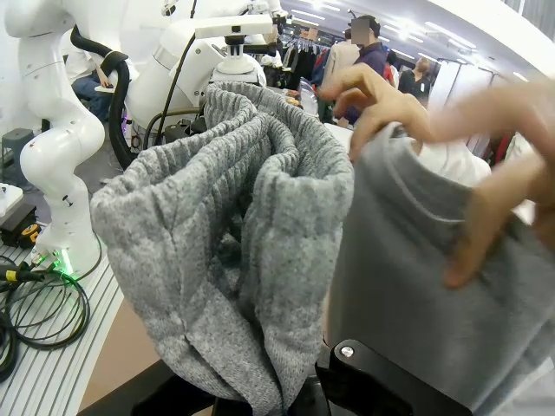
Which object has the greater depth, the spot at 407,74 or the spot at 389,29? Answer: spot at 389,29
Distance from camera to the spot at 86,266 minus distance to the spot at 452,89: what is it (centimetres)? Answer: -426
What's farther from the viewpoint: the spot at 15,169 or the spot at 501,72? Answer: spot at 501,72
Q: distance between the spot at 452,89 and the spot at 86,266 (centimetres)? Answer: 625
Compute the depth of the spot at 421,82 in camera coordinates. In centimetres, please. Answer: 381
